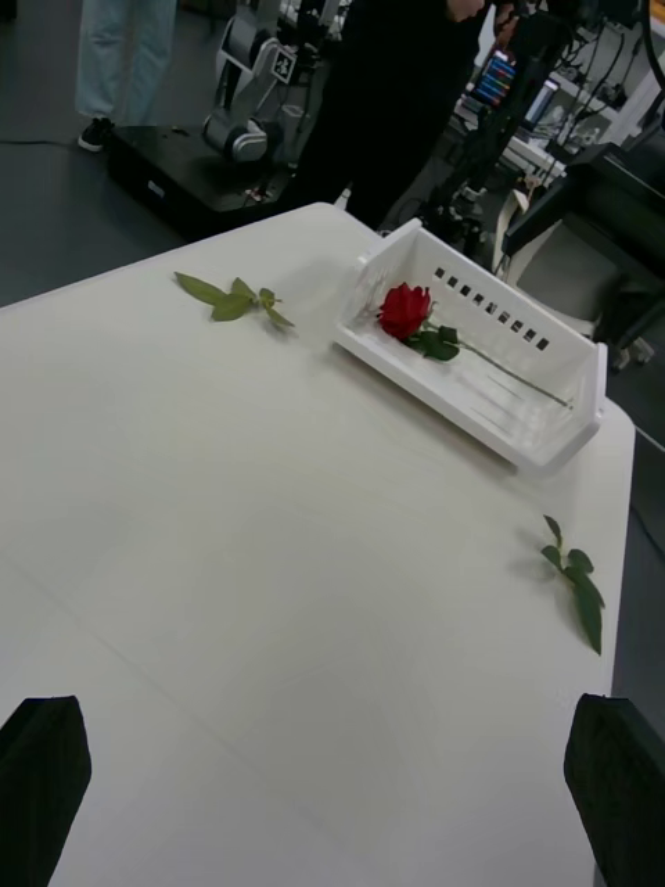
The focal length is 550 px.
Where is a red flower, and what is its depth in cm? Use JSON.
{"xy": [402, 312], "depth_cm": 77.0}
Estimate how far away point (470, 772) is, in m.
0.431
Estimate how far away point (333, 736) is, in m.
0.406
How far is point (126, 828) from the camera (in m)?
0.323
